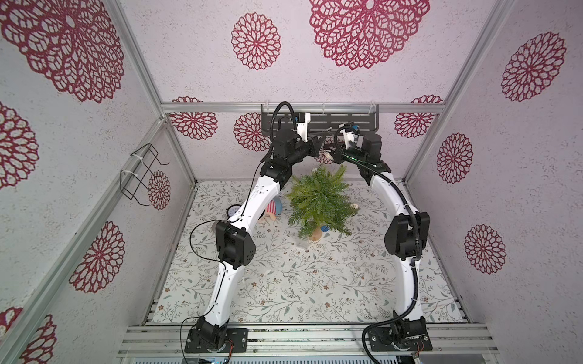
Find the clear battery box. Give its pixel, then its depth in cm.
(299, 242), 96.2 cm
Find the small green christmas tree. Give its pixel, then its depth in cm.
(319, 200), 76.4 cm
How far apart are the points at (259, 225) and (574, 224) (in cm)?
97.3
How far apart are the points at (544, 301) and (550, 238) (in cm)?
17.2
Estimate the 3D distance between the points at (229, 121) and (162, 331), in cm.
85.9
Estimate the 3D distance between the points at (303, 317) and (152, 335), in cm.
53.5
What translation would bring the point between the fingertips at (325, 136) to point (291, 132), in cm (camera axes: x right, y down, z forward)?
-12.0, 3.1, -14.0
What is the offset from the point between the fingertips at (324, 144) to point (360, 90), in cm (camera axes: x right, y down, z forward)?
14.8, -22.0, 0.6
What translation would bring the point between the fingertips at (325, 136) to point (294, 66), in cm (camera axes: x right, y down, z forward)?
-10.7, -27.0, 3.9
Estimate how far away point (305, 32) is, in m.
0.762
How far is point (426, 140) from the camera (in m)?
1.074
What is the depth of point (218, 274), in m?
0.636
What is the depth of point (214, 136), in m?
1.072
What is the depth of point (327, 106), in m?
0.935
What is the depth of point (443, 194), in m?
1.009
